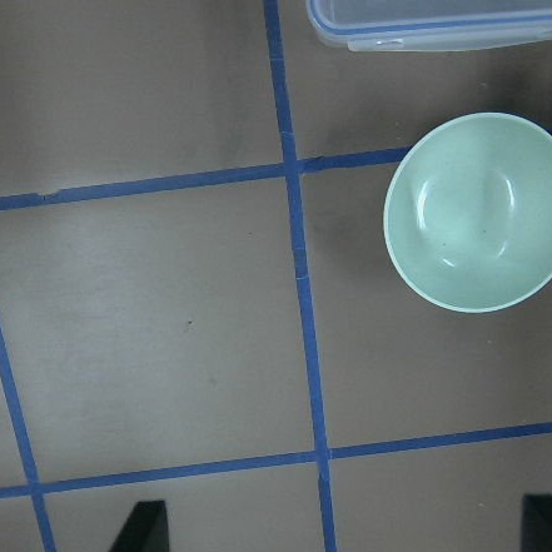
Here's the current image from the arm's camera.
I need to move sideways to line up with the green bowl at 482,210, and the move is 5.0 inches right.
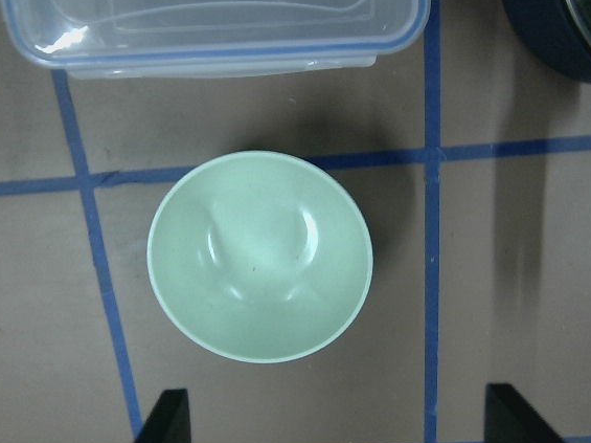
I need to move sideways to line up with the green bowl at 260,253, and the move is 1.5 inches left.
